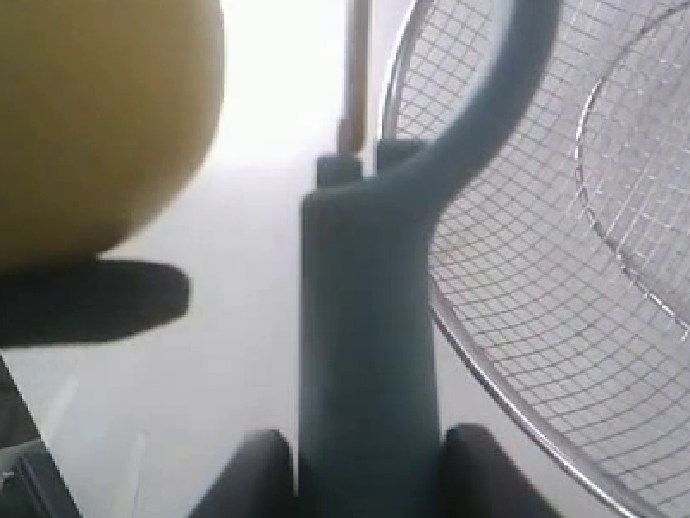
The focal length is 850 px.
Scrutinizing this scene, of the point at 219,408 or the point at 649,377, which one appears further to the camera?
the point at 219,408

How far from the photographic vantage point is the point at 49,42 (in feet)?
0.346

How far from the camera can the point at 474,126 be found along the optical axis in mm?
113

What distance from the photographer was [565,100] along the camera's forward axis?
0.335 m

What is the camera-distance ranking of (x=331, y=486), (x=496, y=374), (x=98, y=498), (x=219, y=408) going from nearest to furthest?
(x=331, y=486)
(x=496, y=374)
(x=219, y=408)
(x=98, y=498)

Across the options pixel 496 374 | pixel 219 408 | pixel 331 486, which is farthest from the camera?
pixel 219 408

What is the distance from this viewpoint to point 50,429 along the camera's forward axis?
55.6cm

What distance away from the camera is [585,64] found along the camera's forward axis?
0.332 metres

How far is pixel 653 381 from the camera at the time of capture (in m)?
0.276

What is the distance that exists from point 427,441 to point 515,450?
0.718ft

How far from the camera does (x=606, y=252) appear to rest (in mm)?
305

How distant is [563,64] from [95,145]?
0.263 metres

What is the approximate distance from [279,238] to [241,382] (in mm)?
77

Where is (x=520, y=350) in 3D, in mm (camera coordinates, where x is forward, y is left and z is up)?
(295, -61, -32)

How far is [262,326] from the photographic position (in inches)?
17.11

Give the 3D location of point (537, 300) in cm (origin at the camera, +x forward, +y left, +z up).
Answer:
(30.9, -7.0, -1.5)

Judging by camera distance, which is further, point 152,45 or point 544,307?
point 544,307

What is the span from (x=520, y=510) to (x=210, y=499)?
0.035 m

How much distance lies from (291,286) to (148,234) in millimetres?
148

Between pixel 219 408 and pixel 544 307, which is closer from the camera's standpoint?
pixel 544 307

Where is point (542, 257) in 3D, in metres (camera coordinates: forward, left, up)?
(0.319, -0.075, 0.001)

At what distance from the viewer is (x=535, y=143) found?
339 mm

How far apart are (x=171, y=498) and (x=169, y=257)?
144 mm
